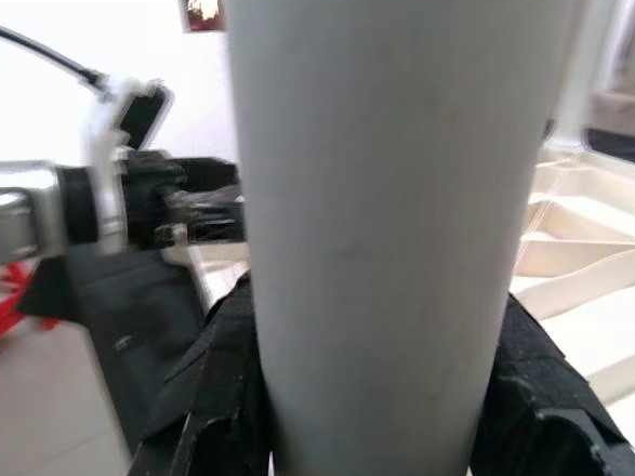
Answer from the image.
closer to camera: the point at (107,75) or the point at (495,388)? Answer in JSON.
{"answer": "point at (495,388)"}
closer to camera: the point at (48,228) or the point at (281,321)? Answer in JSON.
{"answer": "point at (281,321)"}
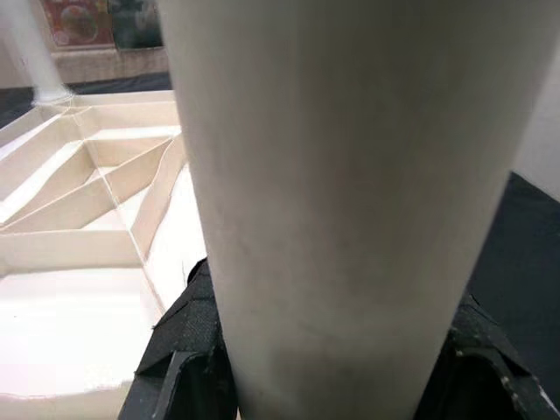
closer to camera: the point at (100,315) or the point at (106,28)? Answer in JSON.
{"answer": "point at (100,315)"}
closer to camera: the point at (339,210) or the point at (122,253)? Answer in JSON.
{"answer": "point at (339,210)"}
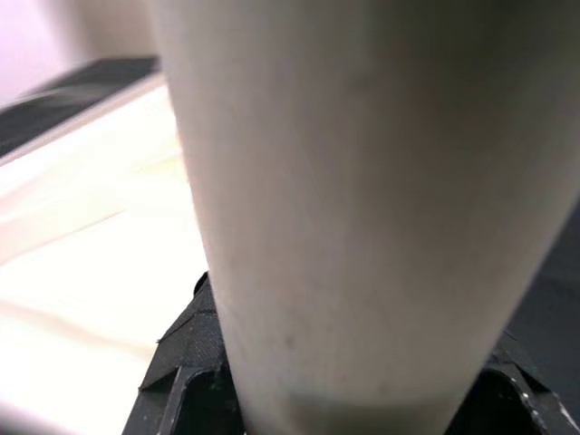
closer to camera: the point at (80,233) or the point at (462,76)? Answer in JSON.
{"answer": "point at (462,76)"}
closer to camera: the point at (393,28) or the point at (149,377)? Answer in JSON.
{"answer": "point at (393,28)"}
